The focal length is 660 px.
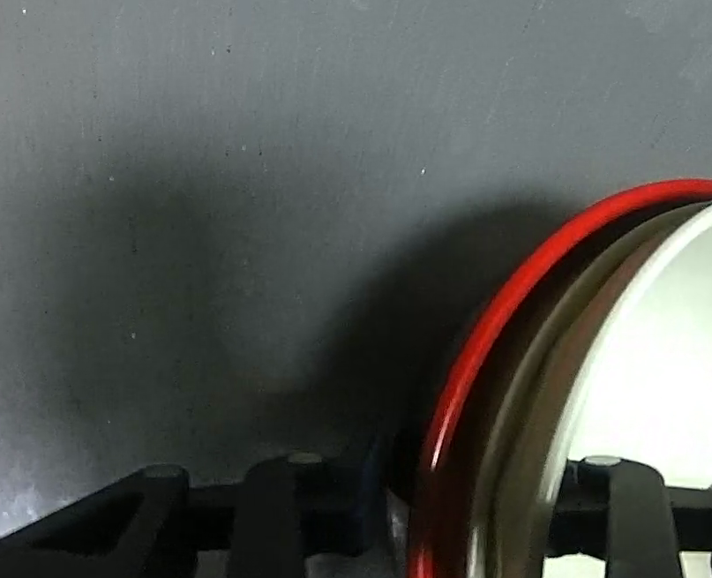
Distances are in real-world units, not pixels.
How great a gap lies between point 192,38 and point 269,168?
5.5 cm

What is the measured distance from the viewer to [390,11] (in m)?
0.24

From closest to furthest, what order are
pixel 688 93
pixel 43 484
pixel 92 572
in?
pixel 92 572, pixel 43 484, pixel 688 93

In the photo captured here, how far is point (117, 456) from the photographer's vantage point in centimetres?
18.2

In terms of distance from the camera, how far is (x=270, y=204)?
21.2 cm

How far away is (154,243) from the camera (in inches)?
7.79

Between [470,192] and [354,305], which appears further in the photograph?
[470,192]

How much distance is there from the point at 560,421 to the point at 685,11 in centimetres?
30.3

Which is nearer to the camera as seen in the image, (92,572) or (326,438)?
(92,572)

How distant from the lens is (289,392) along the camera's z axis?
8.01 inches

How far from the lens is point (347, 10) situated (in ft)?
0.77

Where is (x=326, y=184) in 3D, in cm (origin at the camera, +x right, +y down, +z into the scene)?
(-1.0, -3.5, 22.0)

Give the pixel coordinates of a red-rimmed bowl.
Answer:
(508, 296)

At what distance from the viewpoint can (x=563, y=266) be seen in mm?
142

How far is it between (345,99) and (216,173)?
0.06 meters

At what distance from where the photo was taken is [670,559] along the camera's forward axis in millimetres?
69

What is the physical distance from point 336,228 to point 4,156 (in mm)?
114

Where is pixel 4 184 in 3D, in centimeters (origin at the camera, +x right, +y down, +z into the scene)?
(-11.2, -3.1, 18.4)
